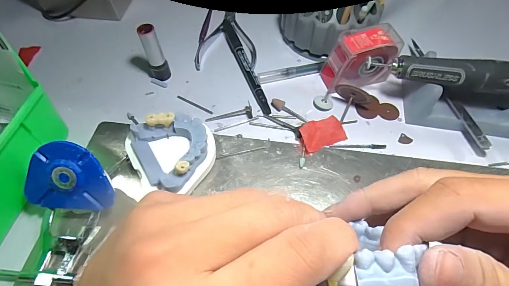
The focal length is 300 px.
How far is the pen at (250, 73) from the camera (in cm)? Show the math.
Edge pixels: (223, 20), (267, 115)
Actual size across the line of sight ≈ 11.1 cm
Size in the image = √((267 - 223)² + (115 - 20)²) = 105 px
Distance from the camera = focal length × actual size / size in the image = 300 × 11.1 / 105 = 31.7 cm
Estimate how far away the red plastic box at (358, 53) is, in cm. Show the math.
Edge pixels: (322, 66), (402, 49)
Actual size across the line of sight ≈ 7.9 cm
Size in the image = √((402 - 322)² + (66 - 49)²) = 82 px
Distance from the camera = focal length × actual size / size in the image = 300 × 7.9 / 82 = 28.9 cm
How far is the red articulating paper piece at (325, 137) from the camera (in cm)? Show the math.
Edge pixels: (300, 141), (342, 124)
Actual size across the line of sight ≈ 4.1 cm
Size in the image = √((342 - 300)² + (141 - 124)²) = 45 px
Distance from the camera = focal length × actual size / size in the image = 300 × 4.1 / 45 = 27.3 cm
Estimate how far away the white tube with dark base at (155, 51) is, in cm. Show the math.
Edge pixels: (144, 23), (163, 81)
Actual size across the line of sight ≈ 6.0 cm
Size in the image = √((163 - 144)² + (81 - 23)²) = 61 px
Distance from the camera = focal length × actual size / size in the image = 300 × 6.0 / 61 = 29.5 cm
